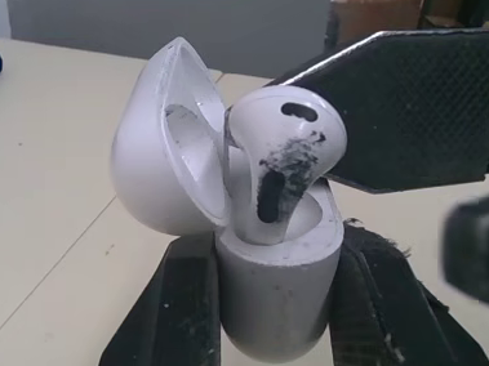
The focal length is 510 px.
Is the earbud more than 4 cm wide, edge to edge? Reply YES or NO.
NO.
